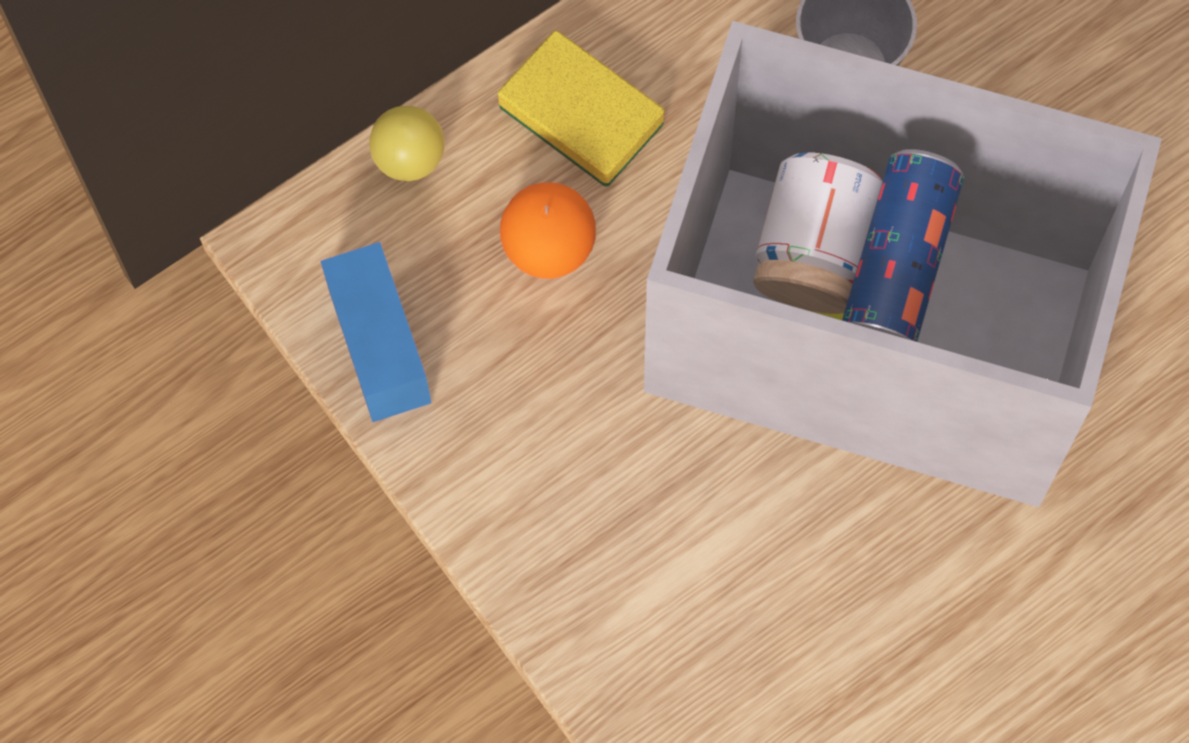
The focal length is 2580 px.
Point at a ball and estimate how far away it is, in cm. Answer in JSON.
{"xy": [407, 143], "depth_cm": 191.6}
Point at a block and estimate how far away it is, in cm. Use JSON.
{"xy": [376, 332], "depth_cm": 186.1}
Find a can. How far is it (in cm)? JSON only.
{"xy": [905, 243], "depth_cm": 173.6}
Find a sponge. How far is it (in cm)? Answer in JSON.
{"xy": [581, 108], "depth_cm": 195.5}
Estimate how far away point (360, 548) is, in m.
2.573
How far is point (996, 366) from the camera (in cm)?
167.5
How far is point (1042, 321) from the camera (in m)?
1.917
